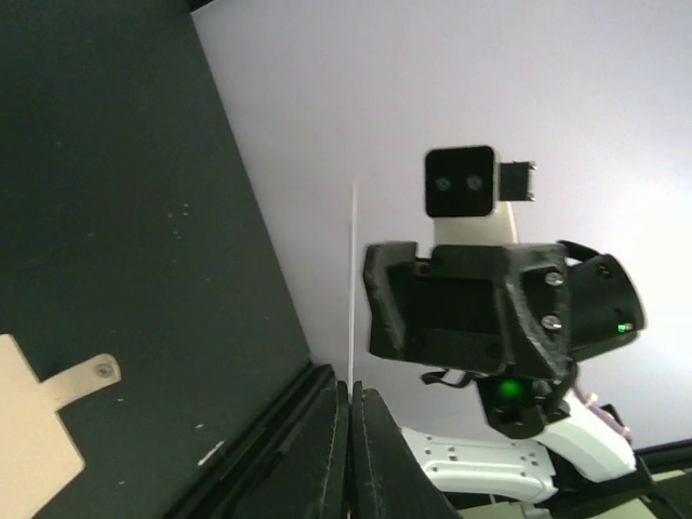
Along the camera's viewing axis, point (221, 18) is 782 mm out.
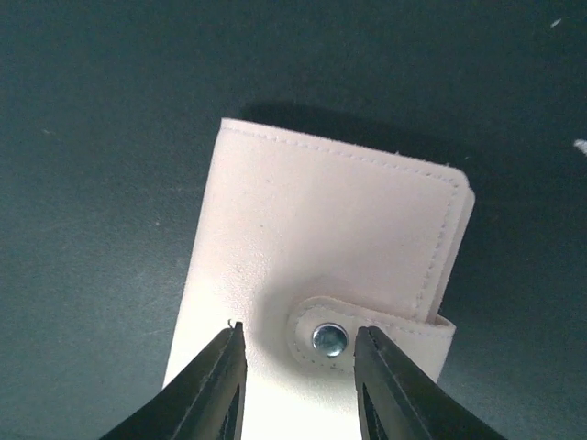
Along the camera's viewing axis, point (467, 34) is 106 mm out.
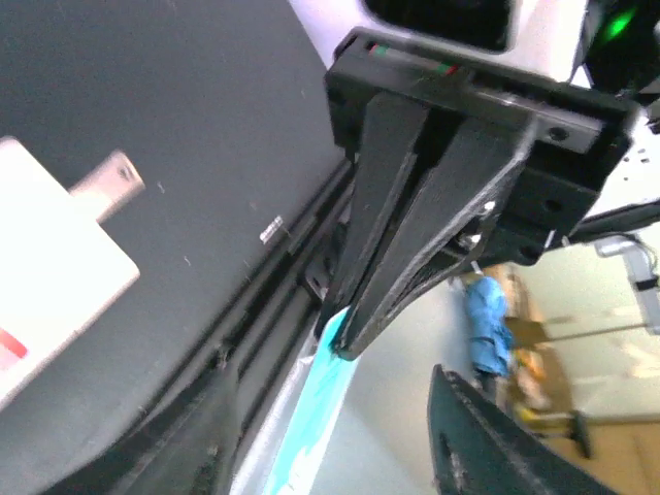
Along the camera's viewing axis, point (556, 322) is 3351 mm out.
